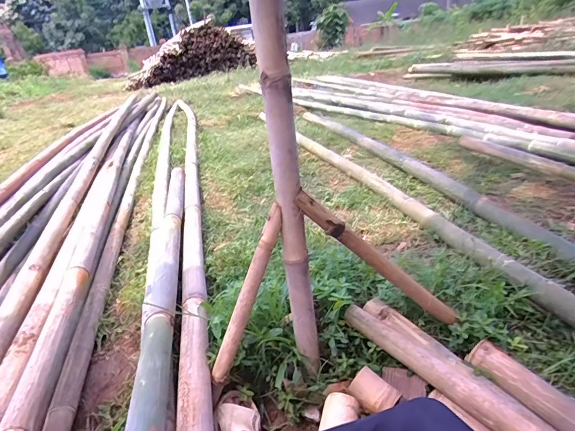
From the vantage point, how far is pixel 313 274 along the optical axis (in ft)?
3.877

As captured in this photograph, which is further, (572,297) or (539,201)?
(539,201)

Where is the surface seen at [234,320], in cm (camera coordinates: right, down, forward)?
(-12.1, 23.8, 81.4)

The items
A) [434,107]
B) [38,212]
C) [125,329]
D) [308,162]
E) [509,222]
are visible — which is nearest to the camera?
[125,329]

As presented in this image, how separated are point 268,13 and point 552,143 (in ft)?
5.594

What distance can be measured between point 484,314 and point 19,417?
3.535ft

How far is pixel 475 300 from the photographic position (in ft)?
3.065

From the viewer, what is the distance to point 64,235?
1.523m

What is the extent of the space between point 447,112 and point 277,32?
2104mm

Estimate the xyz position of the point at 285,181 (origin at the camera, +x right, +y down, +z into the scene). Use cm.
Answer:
(-0.5, -6.8, 73.0)

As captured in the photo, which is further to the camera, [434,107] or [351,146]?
[434,107]

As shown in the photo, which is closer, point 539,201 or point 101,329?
point 101,329

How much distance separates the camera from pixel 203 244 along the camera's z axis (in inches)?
54.20

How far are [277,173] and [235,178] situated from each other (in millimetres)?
1358

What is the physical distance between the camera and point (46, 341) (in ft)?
2.947

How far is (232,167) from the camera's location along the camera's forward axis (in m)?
2.344

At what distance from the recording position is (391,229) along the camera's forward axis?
1435 millimetres

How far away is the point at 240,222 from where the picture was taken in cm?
159.8

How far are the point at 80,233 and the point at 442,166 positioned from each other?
1.729 meters

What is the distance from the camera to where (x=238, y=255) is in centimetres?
131.3

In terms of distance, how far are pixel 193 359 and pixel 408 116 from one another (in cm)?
232.4

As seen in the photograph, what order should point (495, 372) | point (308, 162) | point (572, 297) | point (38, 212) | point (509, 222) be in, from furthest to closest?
1. point (308, 162)
2. point (38, 212)
3. point (509, 222)
4. point (572, 297)
5. point (495, 372)

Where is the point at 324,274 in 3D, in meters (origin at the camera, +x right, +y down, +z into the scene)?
(0.115, 0.181, 1.102)
